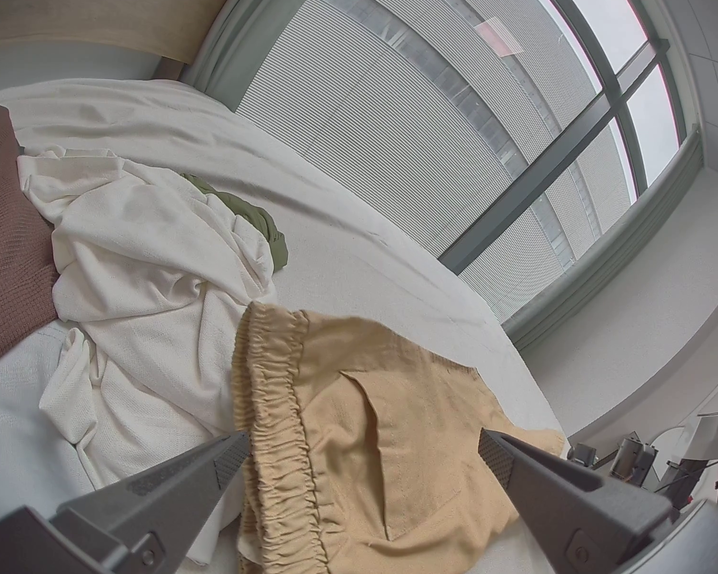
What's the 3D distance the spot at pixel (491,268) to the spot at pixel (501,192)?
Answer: 45.9 centimetres
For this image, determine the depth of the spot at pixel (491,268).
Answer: 141.6 centimetres
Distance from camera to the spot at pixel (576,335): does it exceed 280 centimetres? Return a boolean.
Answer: false
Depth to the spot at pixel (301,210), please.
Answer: 44.9 centimetres
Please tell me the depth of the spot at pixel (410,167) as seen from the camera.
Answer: 114.0 centimetres
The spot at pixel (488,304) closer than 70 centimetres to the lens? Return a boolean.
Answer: false
